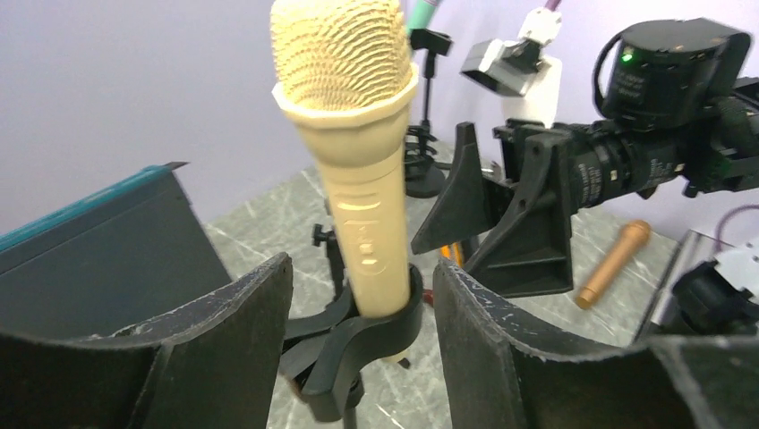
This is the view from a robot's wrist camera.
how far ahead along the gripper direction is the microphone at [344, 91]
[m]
It's 0.023 metres.
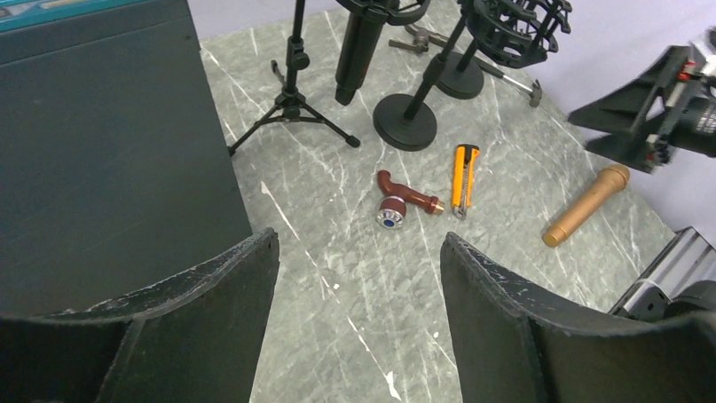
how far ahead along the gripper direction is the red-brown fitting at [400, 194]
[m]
It's 0.265 metres.
